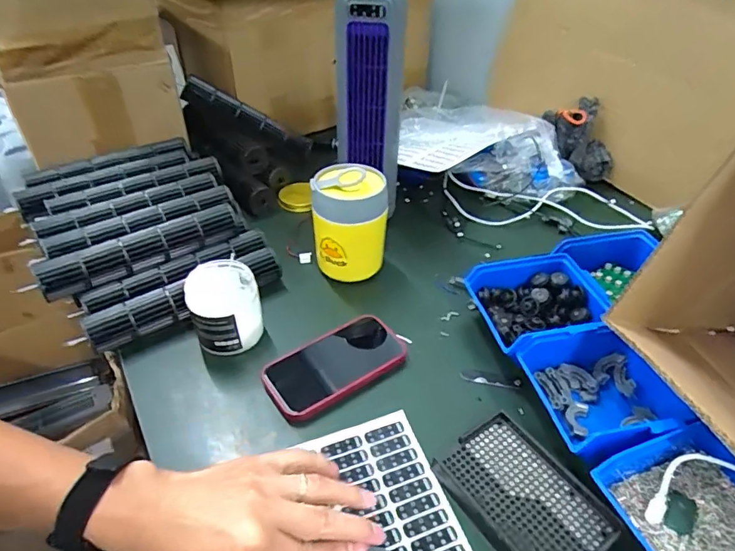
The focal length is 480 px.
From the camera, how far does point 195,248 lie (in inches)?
24.46

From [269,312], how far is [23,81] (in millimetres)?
447

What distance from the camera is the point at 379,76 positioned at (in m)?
0.62

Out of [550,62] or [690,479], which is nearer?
[690,479]

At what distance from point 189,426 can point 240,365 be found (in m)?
0.08

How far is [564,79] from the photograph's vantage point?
1.00 meters

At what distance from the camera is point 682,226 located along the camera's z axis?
0.41m

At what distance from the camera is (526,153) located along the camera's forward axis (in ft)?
2.49

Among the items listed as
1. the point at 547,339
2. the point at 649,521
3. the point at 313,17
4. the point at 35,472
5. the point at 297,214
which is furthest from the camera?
the point at 313,17

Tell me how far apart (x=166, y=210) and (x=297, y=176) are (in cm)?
26.8

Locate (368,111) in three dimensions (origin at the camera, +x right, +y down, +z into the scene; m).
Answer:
(0.001, -0.223, 0.657)

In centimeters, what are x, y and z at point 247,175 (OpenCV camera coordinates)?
(-19.0, -15.9, 76.5)

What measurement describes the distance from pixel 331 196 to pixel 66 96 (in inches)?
17.11

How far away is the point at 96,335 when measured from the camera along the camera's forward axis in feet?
1.75

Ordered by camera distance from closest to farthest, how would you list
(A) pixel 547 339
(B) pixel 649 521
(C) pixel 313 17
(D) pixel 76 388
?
(B) pixel 649 521
(A) pixel 547 339
(C) pixel 313 17
(D) pixel 76 388

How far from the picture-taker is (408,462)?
45.0 centimetres

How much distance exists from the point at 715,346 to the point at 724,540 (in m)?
0.20

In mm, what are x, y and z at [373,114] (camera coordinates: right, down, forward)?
(9, -218, 654)

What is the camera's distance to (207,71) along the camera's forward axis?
41.56 inches

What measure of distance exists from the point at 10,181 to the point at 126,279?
79.2 cm

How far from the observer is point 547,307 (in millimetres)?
565

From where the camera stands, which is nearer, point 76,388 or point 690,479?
point 690,479

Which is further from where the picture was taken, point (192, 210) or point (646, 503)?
point (192, 210)
